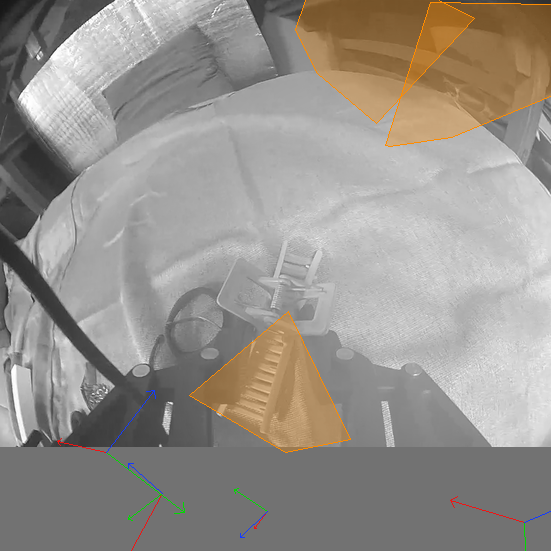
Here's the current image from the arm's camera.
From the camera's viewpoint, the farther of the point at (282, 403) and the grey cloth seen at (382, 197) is the grey cloth seen at (382, 197).
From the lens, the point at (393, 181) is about eighteen centimetres away.
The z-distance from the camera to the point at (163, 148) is forty-seven centimetres.
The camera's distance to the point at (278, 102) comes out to thirty-seven centimetres.
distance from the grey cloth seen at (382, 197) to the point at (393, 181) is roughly two centimetres
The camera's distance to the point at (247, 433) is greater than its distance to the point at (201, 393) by four centimetres.
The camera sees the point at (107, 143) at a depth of seventy-four centimetres.
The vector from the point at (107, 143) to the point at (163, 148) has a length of fifty-five centimetres.
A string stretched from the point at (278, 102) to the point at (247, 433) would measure forty-four centimetres.
